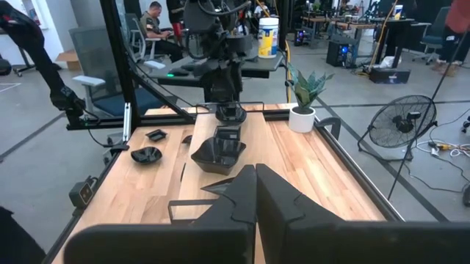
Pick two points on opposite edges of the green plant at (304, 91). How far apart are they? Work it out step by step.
Actual size ~ 14.6 cm
Edges: (299, 113), (309, 75)
Size in the image = sqrt((309 - 299)**2 + (113 - 75)**2) = 39 px
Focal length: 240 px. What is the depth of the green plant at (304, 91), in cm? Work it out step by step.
Distance = focal length * actual size / size in the image = 240 * 14.6 / 39 = 89.8 cm
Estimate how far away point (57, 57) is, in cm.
463.5
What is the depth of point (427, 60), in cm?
488.0
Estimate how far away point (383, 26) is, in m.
3.62
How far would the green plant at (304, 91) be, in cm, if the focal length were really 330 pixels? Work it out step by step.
Distance = focal length * actual size / size in the image = 330 * 14.6 / 39 = 123.5 cm
